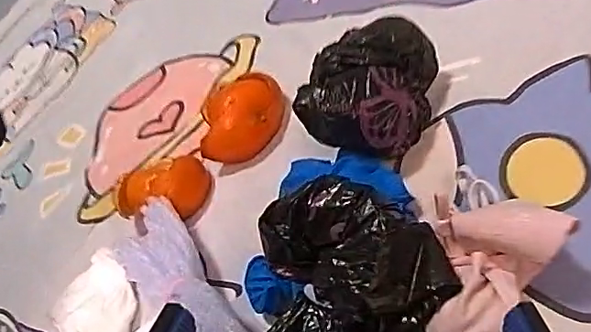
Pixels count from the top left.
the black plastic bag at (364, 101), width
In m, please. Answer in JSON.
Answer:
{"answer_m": 0.069}
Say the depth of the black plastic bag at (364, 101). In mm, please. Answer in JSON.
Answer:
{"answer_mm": 273}
